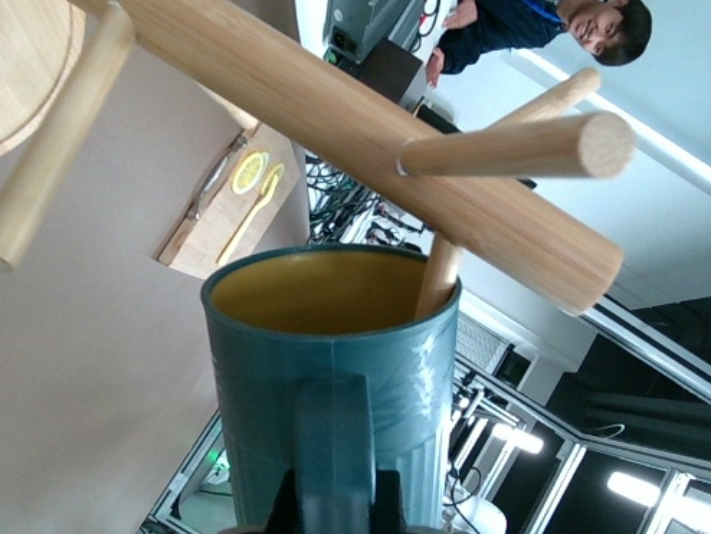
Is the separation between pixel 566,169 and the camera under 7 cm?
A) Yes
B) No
B)
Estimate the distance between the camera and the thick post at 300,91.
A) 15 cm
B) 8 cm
A)
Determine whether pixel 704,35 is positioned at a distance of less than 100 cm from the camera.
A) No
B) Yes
A)
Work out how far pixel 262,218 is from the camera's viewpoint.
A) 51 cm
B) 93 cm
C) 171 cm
B)
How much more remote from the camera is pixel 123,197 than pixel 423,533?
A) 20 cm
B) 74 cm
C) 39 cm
C)
